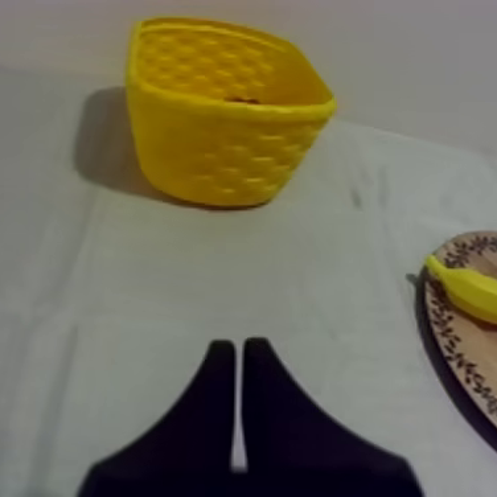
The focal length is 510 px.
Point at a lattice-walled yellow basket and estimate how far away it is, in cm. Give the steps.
Position in the image: (230, 136)
Edge pixels: (128, 99), (317, 130)
Size in pixels = sqrt((317 - 128)^2 + (130 - 99)^2) = 192 px
Actual size: about 16.6 cm
Depth = focal length * actual size / size in pixels = 510 * 16.6 / 192 = 44.1 cm
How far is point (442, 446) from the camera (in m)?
0.320
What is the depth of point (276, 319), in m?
0.389
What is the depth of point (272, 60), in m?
0.583
